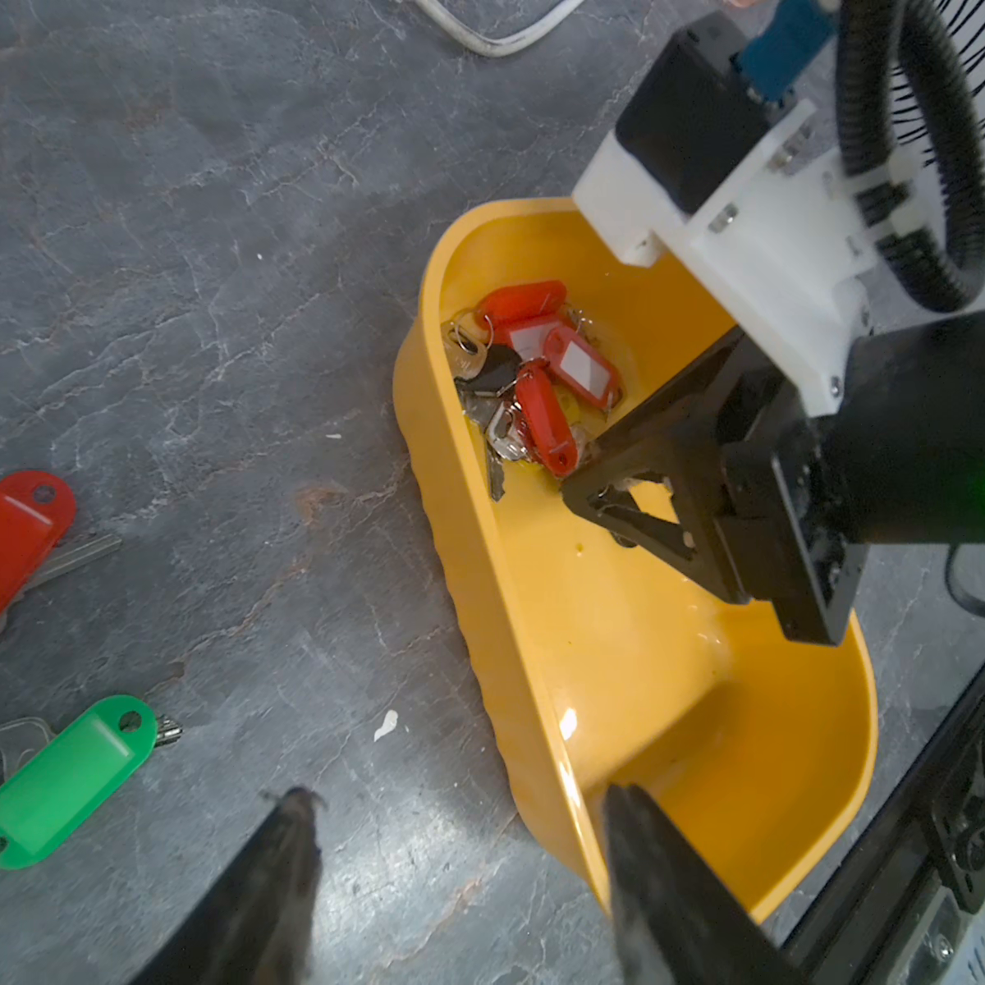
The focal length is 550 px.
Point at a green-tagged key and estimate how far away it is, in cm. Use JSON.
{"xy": [53, 791], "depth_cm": 15.6}
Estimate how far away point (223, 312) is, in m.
0.207
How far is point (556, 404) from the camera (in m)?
0.256
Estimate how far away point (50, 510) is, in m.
0.170
